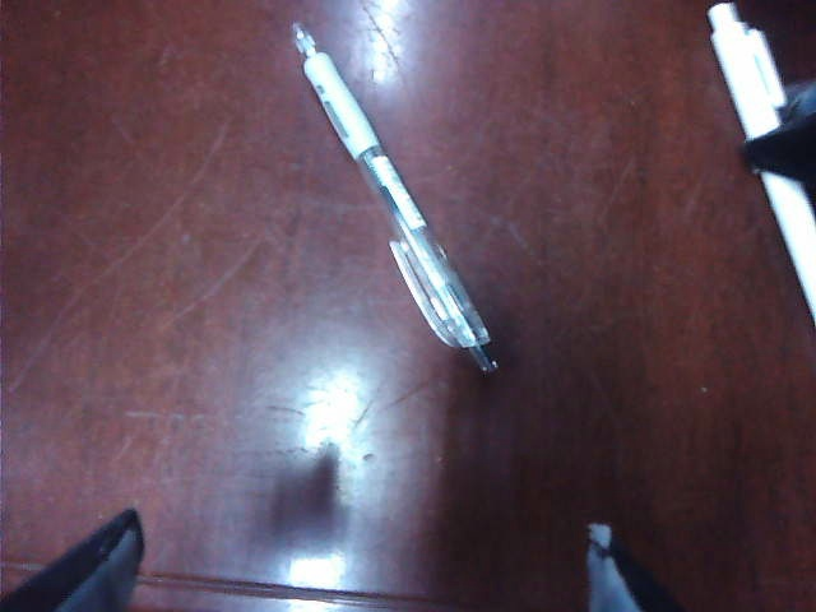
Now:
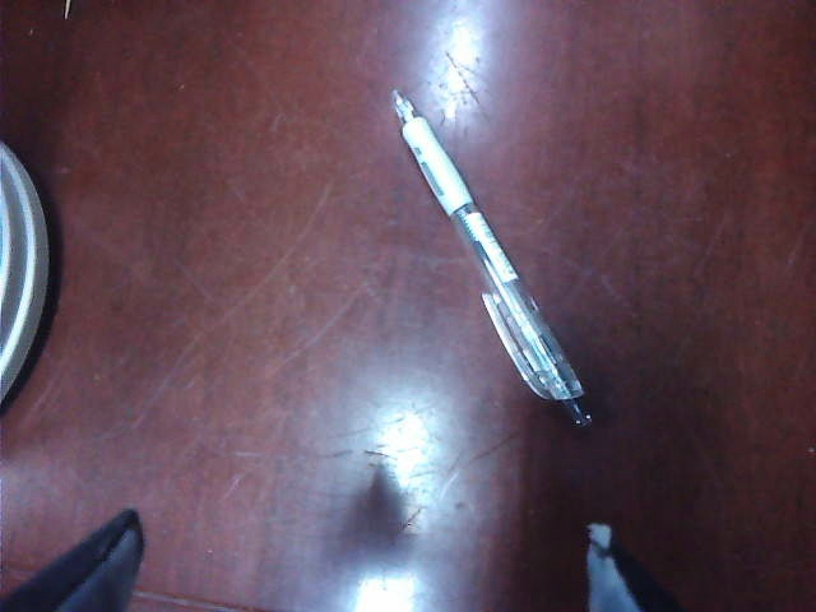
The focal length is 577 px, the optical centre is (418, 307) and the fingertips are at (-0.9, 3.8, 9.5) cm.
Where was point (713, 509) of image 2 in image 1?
[612, 448]
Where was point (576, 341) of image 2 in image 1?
[484, 289]
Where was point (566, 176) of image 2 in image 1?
[475, 122]
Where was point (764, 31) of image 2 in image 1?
out of view
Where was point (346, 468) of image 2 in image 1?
[248, 425]
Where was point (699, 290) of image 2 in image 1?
[602, 236]
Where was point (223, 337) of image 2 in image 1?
[109, 290]
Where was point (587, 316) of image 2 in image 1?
[494, 264]
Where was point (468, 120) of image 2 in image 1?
[375, 59]
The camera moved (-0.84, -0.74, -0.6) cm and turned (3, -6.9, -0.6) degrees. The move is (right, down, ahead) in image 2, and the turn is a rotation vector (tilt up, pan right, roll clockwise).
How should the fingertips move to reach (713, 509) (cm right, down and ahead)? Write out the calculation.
In image 1: (612, 448)
Lens distortion: small
Without the rotation = (612, 448) rotated by (-3, 6.9, 0.6) degrees = (695, 491)
Shift in x = 695 - 713 = -18 px
Pixels from centre = 695 - 418 = 277 px
Depth = (focal length * move right - pixels from centre * move ahead) / shift = (577 * (-0.84) - 277 * (-0.6)) / (-18) = (-484.68 - (-166.2)) / (-18) = -318.48 / (-18) = 17.7 cm
Right of the camera = (x - centre x) * depth / focal length = (713 - 418) * 17.7 / 577 = 9.0 cm
Down from the camera = (y - centre y) * depth / focal length = (509 - 307) * 17.7 / 577 = 6.2 cm
Offset = (right, down, depth) - fingertips = (9.0, 6.2, 17.7) - (-0.9, 3.8, 9.5) = (9.9, 2.4, 8.2) cm
Is that point where the fingertips would close? no
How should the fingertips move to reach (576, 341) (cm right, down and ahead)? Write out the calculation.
In image 1: (484, 289)
Lens distortion: small
Without the rotation = (484, 289) rotated by (-3, 6.9, 0.6) degrees = (556, 320)
Shift in y = 320 - 341 = -21 px
Pixels from centre = 320 - 307 = 13 px
Depth = (focal length * move down - pixels from centre * move ahead) / shift = (577 * (-0.74) - 13 * (-0.6)) / (-21) = (-426.98 - (-7.8)) / (-21) = -419.18 / (-21) = 20.0 cm
Right of the camera = (x - centre x) * depth / focal length = (576 - 418) * 20.0 / 577 = 5.5 cm
Down from the camera = (y - centre y) * depth / focal length = (341 - 307) * 20.0 / 577 = 1.2 cm
Offset = (right, down, depth) - fingertips = (5.5, 1.2, 20.0) - (-0.9, 3.8, 9.5) = (6.4, -2.6, 10.5) cm
Is that point where the fingertips would close? no
